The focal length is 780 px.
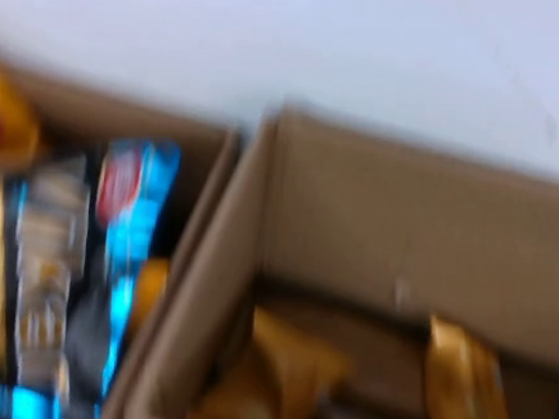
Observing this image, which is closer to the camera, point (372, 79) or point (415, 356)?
point (372, 79)

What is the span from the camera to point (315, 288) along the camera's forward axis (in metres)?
0.53

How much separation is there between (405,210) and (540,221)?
0.07m

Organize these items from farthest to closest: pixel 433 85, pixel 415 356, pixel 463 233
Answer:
pixel 415 356, pixel 463 233, pixel 433 85

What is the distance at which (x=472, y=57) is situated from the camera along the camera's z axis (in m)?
0.37

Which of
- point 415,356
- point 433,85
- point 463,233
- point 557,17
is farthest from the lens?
point 415,356

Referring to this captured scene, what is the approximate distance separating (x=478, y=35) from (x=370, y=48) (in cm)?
5.3

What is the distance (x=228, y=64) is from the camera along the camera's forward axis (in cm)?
42.8

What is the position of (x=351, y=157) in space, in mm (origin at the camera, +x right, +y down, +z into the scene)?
(39, -29, 425)

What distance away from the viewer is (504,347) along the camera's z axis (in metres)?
0.52

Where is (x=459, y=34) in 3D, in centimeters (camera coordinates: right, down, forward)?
(8.3, -8.1, 36.1)

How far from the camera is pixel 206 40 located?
0.42m

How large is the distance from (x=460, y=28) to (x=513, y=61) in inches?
1.15

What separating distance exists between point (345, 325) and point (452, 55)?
22.0 centimetres

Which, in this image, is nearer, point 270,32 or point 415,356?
point 270,32

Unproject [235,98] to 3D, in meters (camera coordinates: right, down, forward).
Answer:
(-0.025, -0.063, 0.447)

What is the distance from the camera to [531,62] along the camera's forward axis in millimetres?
359

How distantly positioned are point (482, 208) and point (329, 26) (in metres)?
0.13

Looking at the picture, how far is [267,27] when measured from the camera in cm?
38.9

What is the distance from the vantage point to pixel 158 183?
42.9 cm

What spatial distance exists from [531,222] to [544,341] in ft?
0.39

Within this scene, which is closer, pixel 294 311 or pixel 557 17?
pixel 557 17

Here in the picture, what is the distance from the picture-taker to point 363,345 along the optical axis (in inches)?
20.41
